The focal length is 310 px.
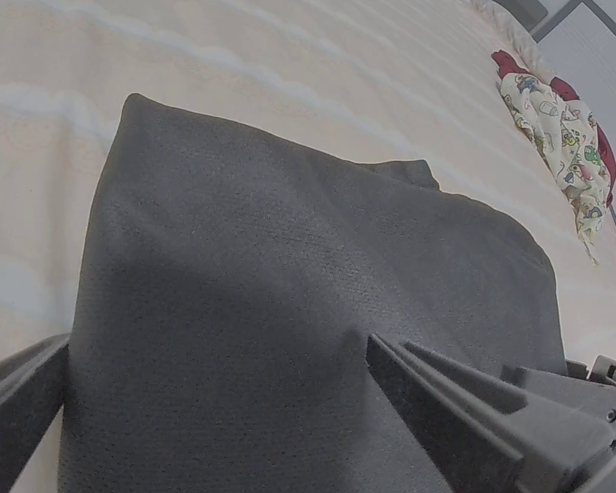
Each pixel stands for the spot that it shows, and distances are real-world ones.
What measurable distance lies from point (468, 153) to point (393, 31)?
176 mm

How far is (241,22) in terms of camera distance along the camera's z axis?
177 millimetres

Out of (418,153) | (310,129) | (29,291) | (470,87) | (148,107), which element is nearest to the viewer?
(29,291)

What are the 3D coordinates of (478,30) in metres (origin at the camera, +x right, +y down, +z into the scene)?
(0.530, -0.578, 0.737)

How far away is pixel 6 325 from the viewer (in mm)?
67

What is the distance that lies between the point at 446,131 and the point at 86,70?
299 mm

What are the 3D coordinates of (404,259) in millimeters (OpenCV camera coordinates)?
(43, 6, 141)

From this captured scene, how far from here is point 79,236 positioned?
0.09 meters

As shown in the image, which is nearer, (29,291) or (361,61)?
(29,291)

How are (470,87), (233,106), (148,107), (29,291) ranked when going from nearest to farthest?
(29,291) → (148,107) → (233,106) → (470,87)

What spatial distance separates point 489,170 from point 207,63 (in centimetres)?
30.1

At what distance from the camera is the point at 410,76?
291mm

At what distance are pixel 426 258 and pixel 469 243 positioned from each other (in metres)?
0.04

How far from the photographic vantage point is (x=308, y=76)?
194 millimetres

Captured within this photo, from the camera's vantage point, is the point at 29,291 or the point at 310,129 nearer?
the point at 29,291

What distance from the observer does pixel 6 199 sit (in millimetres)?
74

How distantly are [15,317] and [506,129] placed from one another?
0.56 metres

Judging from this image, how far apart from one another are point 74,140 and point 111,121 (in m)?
0.02

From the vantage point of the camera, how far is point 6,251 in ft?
0.23

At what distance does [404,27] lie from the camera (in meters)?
0.36

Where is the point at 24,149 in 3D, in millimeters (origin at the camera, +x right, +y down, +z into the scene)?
(-106, -34, 81)

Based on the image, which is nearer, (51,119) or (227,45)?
(51,119)

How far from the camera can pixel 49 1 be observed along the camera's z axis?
9.8 centimetres
